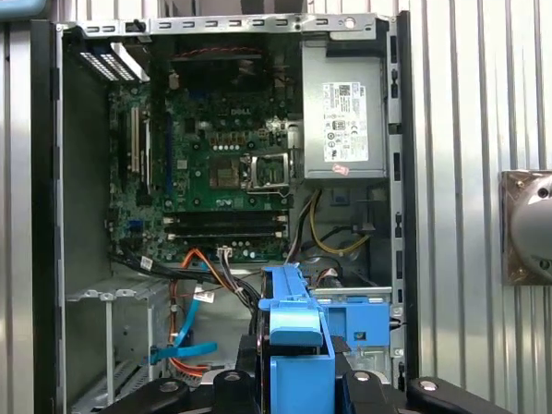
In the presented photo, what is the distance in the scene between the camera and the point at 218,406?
0.095 meters

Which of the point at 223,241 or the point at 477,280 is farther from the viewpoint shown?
the point at 477,280

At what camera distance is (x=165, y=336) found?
0.412m

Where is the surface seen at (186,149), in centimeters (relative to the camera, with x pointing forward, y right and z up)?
(49.4, -12.1, 7.8)

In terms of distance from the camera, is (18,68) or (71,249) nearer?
(71,249)

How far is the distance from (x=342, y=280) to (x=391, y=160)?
156 millimetres

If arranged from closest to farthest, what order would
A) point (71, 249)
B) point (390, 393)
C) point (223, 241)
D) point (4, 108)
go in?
point (390, 393) < point (71, 249) < point (223, 241) < point (4, 108)

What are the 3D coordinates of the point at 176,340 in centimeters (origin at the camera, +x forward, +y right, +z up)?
(42.6, -11.7, -15.8)

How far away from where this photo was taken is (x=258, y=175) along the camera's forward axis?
1.612ft

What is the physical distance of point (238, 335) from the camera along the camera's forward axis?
495 mm

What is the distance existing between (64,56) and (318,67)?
0.249 meters

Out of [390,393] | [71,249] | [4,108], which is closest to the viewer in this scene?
[390,393]

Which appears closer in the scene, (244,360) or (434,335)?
(244,360)

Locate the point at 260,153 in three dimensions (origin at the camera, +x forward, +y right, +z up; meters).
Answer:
(0.494, -0.021, 0.071)

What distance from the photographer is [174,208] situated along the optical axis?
0.490m

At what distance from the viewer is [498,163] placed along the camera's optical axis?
1.712ft

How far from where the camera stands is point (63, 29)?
1.132 ft

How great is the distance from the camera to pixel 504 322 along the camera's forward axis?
20.30 inches

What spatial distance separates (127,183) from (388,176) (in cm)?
33.6

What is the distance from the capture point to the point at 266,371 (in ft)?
0.420

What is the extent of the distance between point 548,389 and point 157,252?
57.6cm

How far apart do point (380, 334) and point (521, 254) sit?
28.9 centimetres
